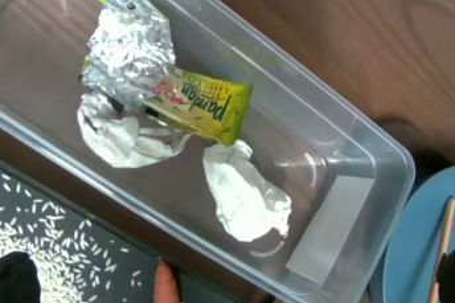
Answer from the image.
(1) What's the straight-line gap from fingertip to the yellow-green wrapper at (204,102)?
(1) 39.7 centimeters (2) 13.7 centimeters (3) 67.7 centimeters (4) 23.3 centimeters
Solution: (4) 23.3 centimeters
